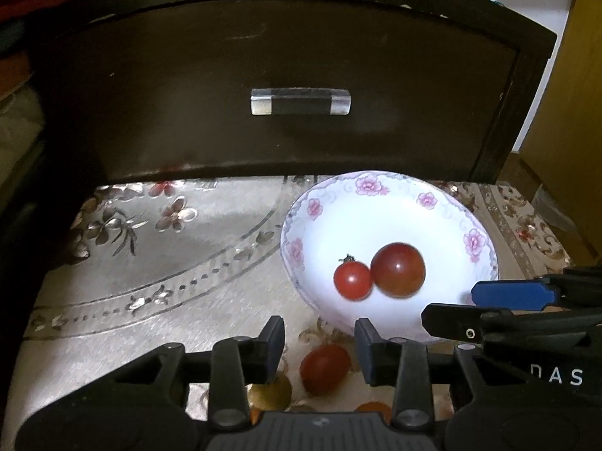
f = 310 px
What's the grasp width for the small red tomato seen at (353, 281) in cm?
Approximately 2.9 cm.

between the small red tomato seen at (353, 281) and the white floral plate which is further from camera
The white floral plate.

